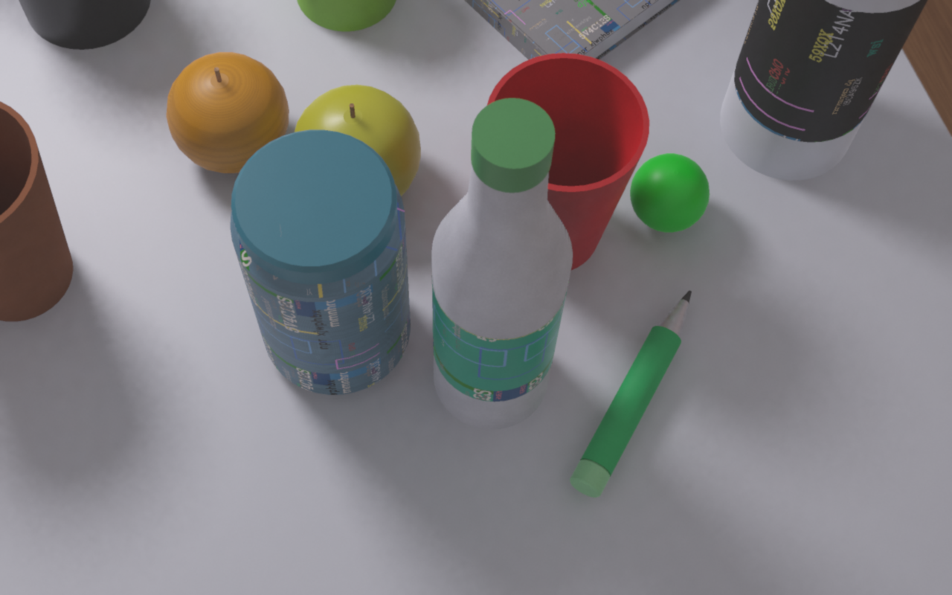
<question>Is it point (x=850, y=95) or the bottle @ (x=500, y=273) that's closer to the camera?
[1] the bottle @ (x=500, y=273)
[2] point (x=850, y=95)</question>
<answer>1</answer>
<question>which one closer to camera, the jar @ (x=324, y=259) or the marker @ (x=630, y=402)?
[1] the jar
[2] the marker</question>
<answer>1</answer>
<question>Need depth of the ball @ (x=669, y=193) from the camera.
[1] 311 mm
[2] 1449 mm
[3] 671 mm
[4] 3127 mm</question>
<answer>3</answer>
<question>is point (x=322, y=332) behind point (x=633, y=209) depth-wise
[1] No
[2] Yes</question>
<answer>1</answer>
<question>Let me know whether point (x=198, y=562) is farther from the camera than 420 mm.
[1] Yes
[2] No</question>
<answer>1</answer>
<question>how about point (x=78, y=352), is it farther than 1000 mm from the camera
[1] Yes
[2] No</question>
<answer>2</answer>
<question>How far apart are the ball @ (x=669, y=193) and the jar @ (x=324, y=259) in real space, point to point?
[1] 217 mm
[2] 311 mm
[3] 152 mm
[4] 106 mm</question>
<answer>1</answer>
